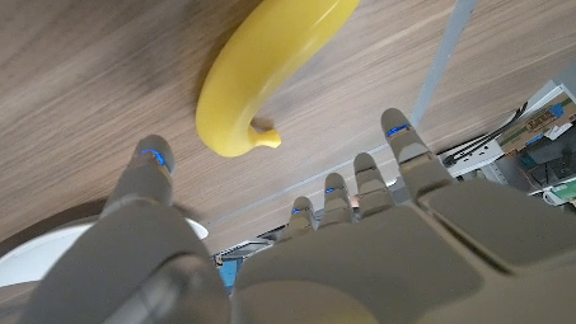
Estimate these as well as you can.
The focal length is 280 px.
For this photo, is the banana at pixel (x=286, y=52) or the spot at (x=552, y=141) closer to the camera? The banana at pixel (x=286, y=52).
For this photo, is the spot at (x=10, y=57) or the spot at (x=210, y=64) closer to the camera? The spot at (x=10, y=57).
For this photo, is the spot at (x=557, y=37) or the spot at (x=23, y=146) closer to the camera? The spot at (x=23, y=146).
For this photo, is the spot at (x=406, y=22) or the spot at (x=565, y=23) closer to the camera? The spot at (x=406, y=22).
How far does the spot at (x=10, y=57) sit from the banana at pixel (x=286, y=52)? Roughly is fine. About 5 inches apart.
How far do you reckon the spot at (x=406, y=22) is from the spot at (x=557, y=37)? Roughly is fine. ~9 inches
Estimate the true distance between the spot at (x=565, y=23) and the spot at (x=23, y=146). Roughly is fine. approx 19 inches
